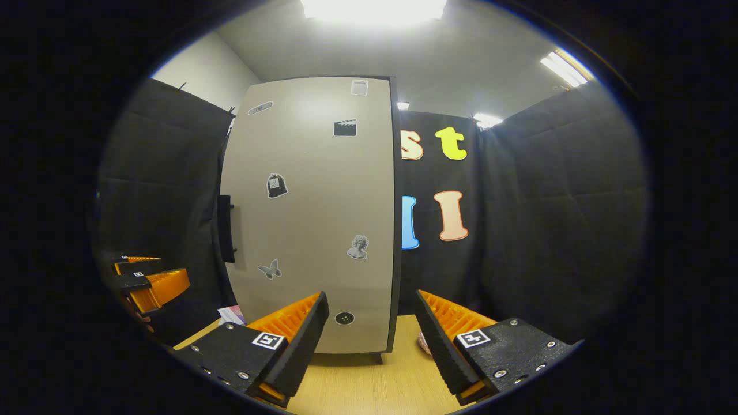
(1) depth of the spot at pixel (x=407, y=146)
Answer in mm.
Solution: Approx. 991 mm
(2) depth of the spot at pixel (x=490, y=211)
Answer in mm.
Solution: Approx. 877 mm
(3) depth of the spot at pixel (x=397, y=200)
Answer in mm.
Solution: Approx. 339 mm
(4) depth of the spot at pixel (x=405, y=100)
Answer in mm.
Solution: Approx. 1100 mm
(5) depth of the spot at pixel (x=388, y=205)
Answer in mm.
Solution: Approx. 335 mm
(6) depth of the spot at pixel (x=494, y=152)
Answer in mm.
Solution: Approx. 885 mm
